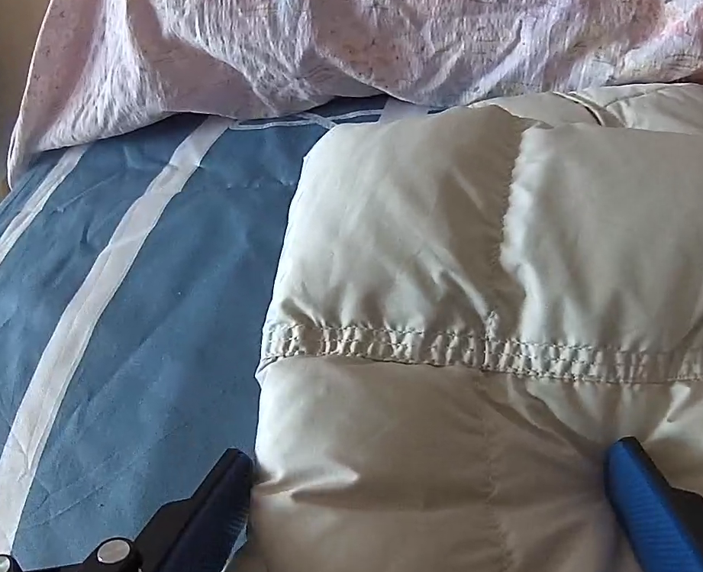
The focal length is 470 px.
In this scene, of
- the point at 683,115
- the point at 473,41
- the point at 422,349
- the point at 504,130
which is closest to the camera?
the point at 422,349

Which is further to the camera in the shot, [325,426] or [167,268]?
[167,268]

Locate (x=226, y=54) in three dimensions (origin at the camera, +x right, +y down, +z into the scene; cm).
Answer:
(-7.7, -13.4, 24.4)

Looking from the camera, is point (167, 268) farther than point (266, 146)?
No

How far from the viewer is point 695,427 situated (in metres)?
0.09

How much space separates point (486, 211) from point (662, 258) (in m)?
0.05

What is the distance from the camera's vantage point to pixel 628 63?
19.0 centimetres

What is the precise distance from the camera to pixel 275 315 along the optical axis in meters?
0.12

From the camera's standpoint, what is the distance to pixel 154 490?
0.446 ft

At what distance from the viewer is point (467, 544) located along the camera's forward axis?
0.264 ft

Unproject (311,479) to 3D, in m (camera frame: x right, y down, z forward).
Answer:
(-0.010, 0.040, 0.093)

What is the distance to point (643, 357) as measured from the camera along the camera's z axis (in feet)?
0.31

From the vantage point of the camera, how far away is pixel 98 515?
5.20 inches

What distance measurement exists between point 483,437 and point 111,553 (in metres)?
0.08

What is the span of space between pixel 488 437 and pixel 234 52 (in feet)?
0.80

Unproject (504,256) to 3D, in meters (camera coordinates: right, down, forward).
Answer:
(0.038, -0.008, 0.113)

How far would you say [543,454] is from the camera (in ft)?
0.30

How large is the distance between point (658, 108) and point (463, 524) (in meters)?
0.20

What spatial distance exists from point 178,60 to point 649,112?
0.26 meters

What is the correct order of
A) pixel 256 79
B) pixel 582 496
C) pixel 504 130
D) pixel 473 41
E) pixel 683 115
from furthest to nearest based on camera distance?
pixel 256 79
pixel 473 41
pixel 683 115
pixel 504 130
pixel 582 496

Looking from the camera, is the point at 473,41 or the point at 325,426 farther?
the point at 473,41

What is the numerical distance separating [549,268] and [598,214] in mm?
21

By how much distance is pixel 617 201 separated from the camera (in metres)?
0.11
